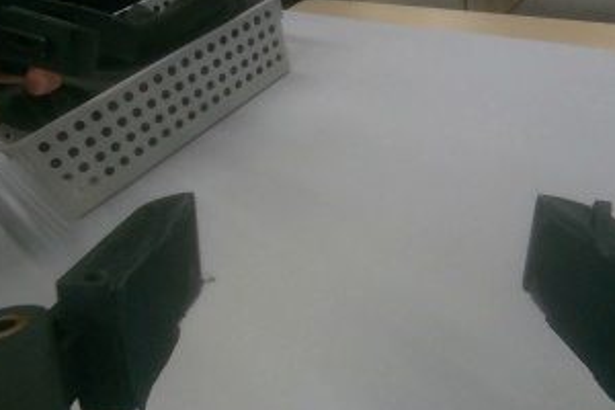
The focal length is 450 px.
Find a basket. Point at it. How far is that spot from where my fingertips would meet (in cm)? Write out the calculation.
Where the fingertips would meet: pixel (356, 214), depth ≈ 11.2 cm
Basket: pixel (97, 148), depth ≈ 36.0 cm
Forward = object depth - fingertip depth = 36.0 - 11.2 = 24.8 cm
Right of the fingertips ≈ -19.0 cm
Down from the fingertips ≈ -3.9 cm
Distance = sqrt(forward^2 + right^2 + down^2) = sqrt(24.8^2 + (-19.0)^2 + (-3.9)^2) = 31.5 cm
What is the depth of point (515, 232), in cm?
27.0
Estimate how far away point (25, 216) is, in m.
0.392
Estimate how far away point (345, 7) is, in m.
0.661
